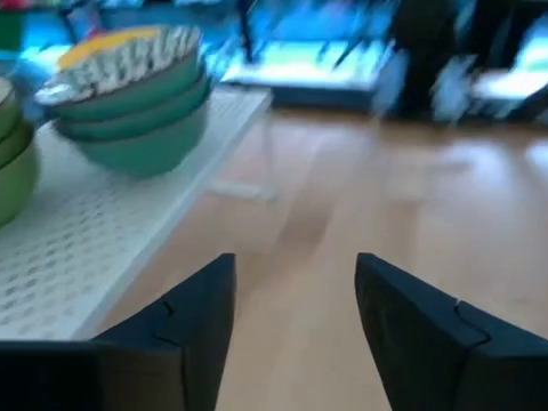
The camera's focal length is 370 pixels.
Input: Relative to the gripper, how far over to the left or right is the blue-green bowl at 139,123 in m?
Output: Left 0.083 meters.
Input: Fingertips to the white perforated rack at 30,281: how far in m?
Output: About 0.188 meters.
Input: How much reach is still needed along the approach axis to get level with the blue-green bowl at 139,123 in m?
Output: About 0.139 meters.
